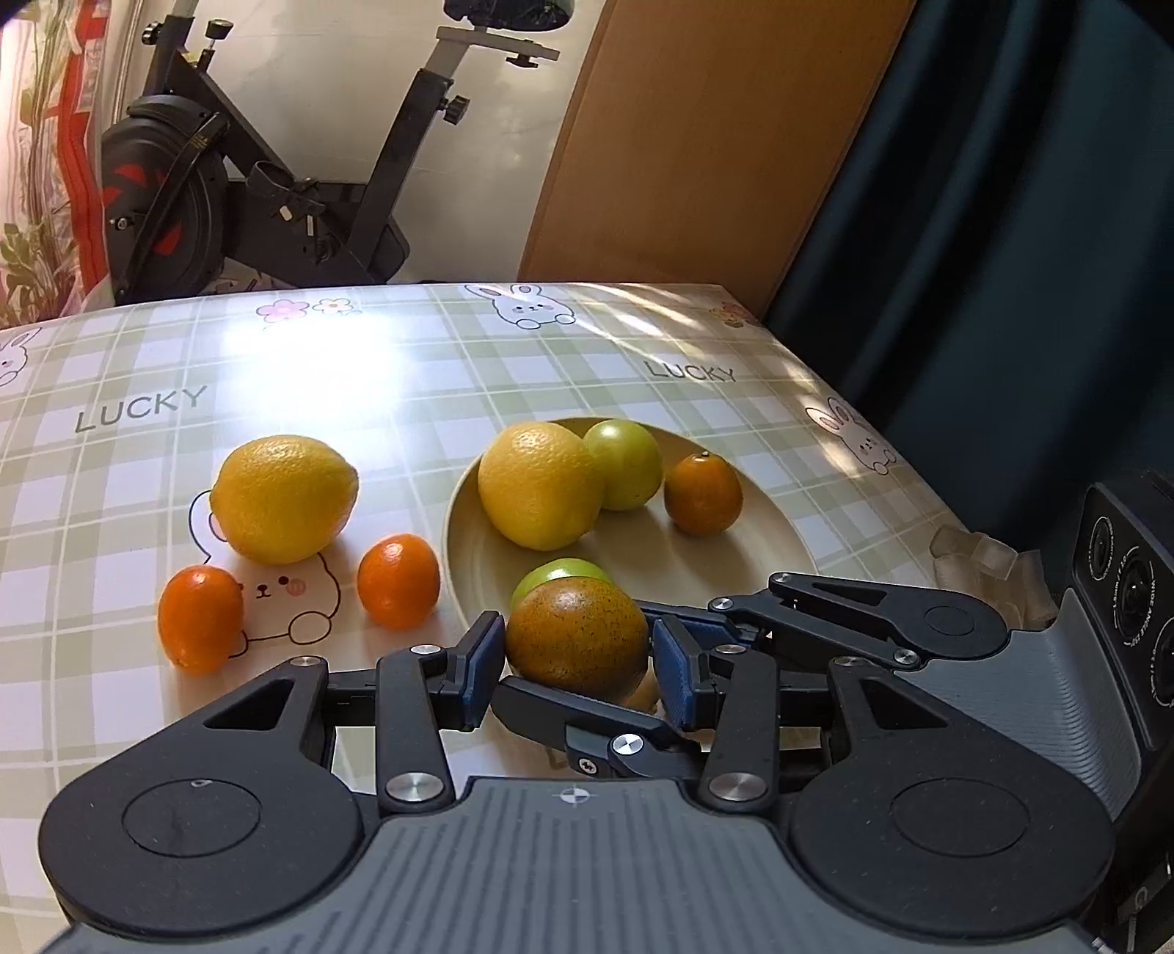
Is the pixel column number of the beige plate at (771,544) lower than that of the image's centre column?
no
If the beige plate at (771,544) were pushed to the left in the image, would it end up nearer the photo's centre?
yes
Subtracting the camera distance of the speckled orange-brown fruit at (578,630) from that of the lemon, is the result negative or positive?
positive
